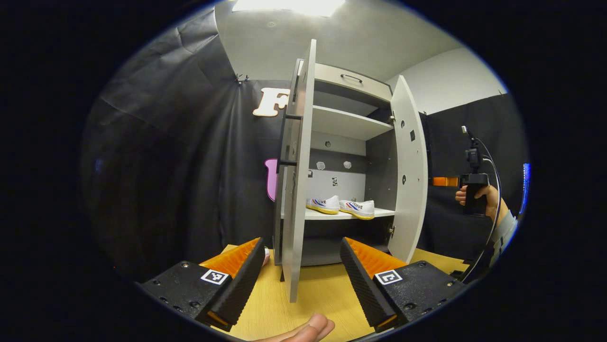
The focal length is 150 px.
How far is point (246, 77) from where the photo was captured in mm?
1048

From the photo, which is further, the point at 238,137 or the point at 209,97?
the point at 238,137

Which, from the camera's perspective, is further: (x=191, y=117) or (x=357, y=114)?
(x=357, y=114)

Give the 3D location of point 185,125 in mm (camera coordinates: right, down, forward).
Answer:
(-558, -259, 521)

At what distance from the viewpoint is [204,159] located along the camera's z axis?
0.728 m

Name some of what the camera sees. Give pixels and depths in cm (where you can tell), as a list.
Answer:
- white shoe cabinet (348, 124): 68.4 cm
- light wooden table (313, 294)

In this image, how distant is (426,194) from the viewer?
1.301 ft

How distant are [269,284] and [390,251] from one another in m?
0.505

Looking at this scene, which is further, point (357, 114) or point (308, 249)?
point (357, 114)

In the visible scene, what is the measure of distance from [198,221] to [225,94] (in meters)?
0.960

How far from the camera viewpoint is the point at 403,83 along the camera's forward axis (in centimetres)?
47.5

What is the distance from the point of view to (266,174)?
93.7 cm

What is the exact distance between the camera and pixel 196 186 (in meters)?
0.646

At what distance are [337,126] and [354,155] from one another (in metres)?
0.241

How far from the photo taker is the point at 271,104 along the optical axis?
1.005 m

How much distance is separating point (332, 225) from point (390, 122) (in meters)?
0.671

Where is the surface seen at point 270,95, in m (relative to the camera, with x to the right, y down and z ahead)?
(-0.257, -0.691, 1.018)

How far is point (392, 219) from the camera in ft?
1.769
